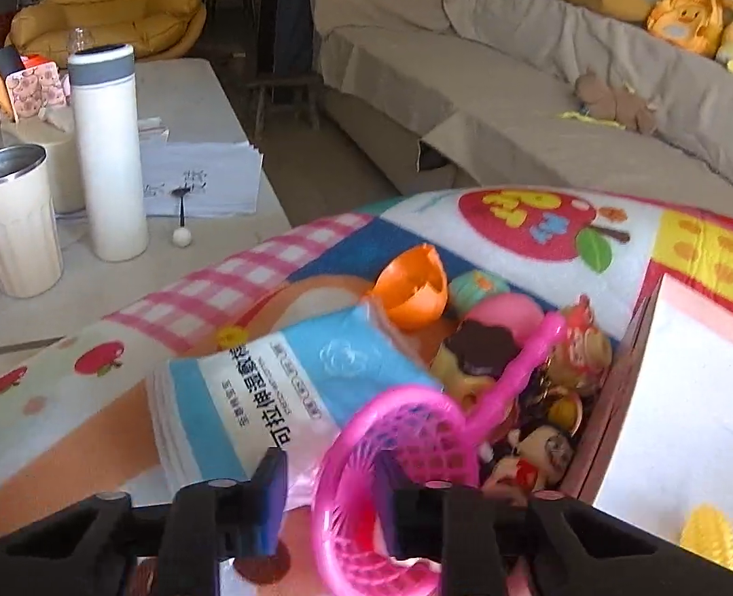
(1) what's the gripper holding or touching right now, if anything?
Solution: its jaws are open around the near rim of a pink plastic net scoop, but it's not clear if they're actually touching it.
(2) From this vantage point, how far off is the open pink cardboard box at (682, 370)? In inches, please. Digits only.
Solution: 10.3
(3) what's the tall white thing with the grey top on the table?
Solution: a bottle, probably a thermos
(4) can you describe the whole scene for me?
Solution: it's a living room with a colorful fruit-patterned surface up front, holding a pile of small toys, a soft blue and white packet and part of a box. to the left there's a table with cups, a bottle and some papers. a sofa with a light grey cover and a few plush toys runs along the back.
